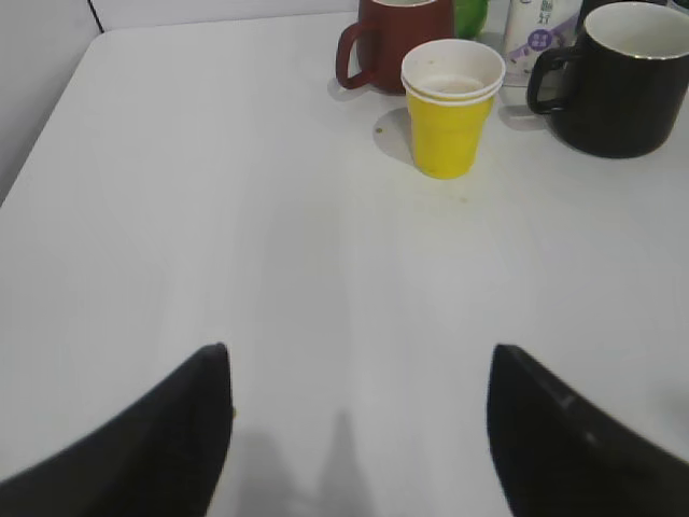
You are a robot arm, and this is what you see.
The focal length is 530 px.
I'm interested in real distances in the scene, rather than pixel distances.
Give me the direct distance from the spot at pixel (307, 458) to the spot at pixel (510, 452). The distance is about 19.2 cm.
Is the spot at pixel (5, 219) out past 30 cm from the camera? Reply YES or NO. YES.
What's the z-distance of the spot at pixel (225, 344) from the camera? It's 32.4 cm away.
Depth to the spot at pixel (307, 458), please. That's 27.5 cm.
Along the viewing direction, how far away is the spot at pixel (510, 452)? Looks like 10.5 cm.
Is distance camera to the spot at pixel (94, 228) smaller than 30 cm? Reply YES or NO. NO.
